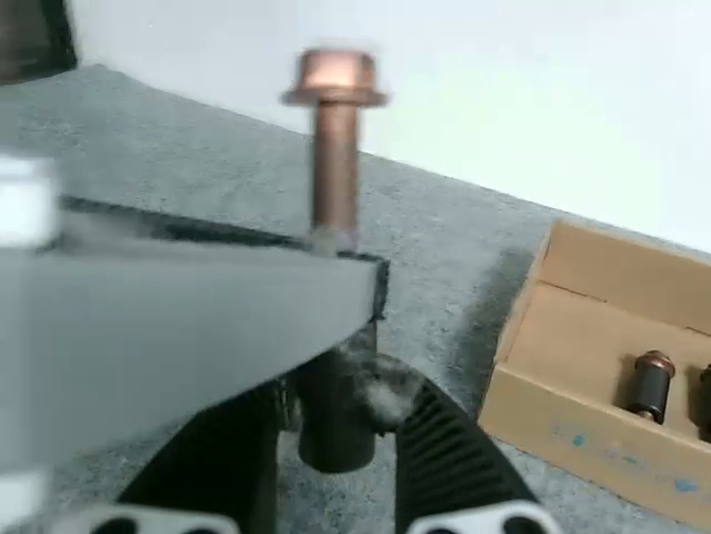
depth at the dark sleeve at (332,415) - 103mm.
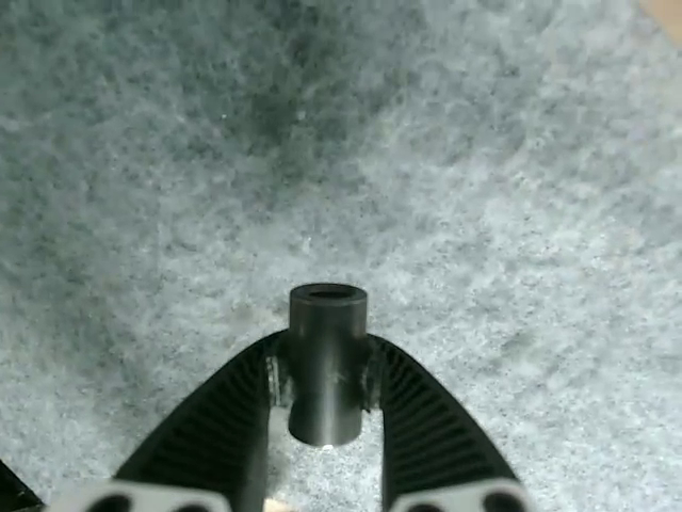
depth at the short black cylindrical sleeve at (327,340) - 109mm.
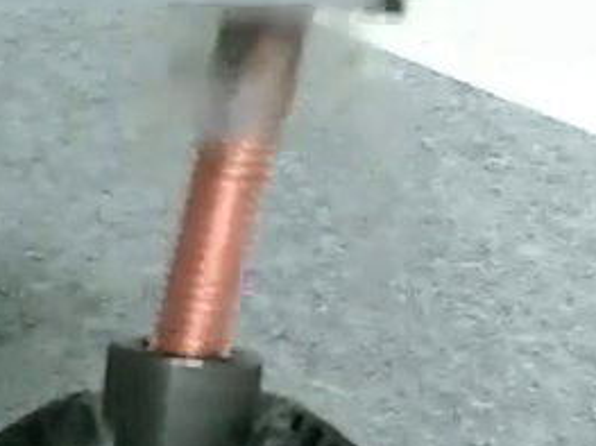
depth at the spot at pixel (146,127) - 440mm.
